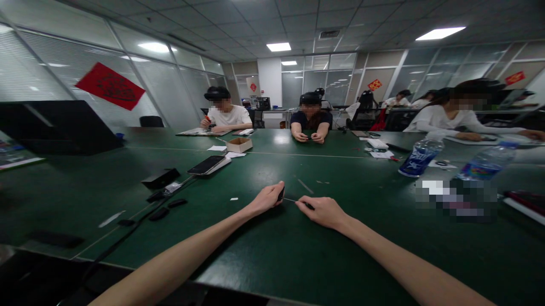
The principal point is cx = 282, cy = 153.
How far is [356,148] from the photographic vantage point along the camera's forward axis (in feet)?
2.570

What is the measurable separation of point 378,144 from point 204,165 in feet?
3.083

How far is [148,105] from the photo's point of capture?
116.06 inches

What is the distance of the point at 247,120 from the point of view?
135.5 cm

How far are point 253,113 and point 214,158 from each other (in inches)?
41.84

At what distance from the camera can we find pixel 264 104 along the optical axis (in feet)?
10.177

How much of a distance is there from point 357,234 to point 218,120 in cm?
162.0

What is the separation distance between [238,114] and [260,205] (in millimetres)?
1337

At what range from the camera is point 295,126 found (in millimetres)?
1086

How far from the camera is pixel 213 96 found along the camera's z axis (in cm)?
120.9

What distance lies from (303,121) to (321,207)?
1122mm

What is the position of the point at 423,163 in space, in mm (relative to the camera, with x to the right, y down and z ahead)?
(511, 49, 478)

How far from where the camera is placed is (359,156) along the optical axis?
0.698 metres

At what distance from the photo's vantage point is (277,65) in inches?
164.65

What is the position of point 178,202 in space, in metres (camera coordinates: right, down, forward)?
(-0.310, 0.192, 0.393)

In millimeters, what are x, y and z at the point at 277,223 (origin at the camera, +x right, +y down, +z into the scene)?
(-14, 227, 324)

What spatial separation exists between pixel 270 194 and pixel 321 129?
0.850 meters

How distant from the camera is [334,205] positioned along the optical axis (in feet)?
1.040
